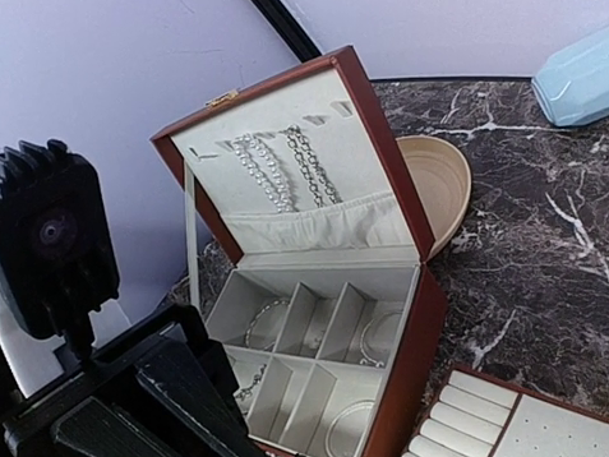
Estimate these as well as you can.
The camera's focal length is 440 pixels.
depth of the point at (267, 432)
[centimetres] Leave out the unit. 36.3
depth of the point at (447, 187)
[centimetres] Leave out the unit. 44.3
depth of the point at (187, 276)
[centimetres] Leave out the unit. 64.8
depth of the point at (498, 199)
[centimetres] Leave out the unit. 40.3
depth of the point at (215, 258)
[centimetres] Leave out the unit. 63.3
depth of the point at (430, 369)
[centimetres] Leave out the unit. 33.6
